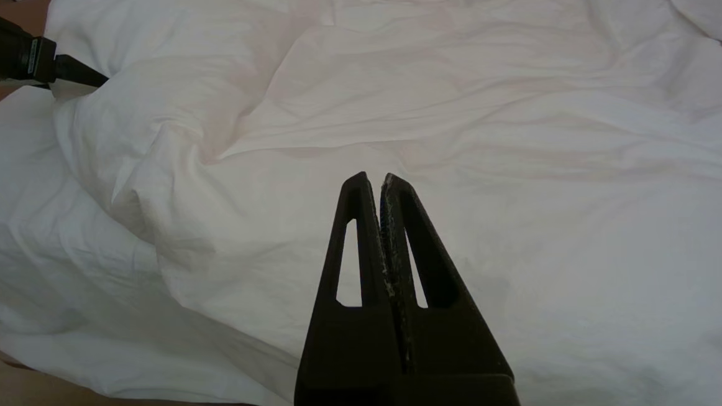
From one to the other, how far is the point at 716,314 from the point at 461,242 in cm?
21.4

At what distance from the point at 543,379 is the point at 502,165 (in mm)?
213

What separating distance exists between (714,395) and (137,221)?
520 millimetres

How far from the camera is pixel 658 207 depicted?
1.270 feet

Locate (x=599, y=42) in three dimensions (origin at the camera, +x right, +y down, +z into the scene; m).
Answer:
(0.449, -0.303, 0.765)

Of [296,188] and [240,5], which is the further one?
[240,5]

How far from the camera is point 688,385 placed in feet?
1.083

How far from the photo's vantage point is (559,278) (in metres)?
0.361

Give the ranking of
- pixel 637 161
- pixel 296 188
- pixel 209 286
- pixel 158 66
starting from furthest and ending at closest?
pixel 158 66
pixel 637 161
pixel 296 188
pixel 209 286

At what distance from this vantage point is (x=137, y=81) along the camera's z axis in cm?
44.0

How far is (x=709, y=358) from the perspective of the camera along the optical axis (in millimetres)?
343

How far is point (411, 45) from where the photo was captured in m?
0.682

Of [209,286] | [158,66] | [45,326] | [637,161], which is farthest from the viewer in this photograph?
[45,326]

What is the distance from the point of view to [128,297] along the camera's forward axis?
1.582 feet

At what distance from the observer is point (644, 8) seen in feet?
2.904

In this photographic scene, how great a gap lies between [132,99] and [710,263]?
1.870 feet

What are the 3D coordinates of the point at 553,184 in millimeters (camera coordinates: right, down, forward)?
(193, -19, 408)

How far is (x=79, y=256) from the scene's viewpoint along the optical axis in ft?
1.501

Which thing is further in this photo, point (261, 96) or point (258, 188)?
point (261, 96)

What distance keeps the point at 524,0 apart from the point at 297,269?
2.850ft

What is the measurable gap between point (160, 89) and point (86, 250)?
20.7 cm

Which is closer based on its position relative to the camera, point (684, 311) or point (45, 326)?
point (684, 311)

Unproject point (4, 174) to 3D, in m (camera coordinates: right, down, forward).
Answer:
(-0.456, -0.037, 0.496)
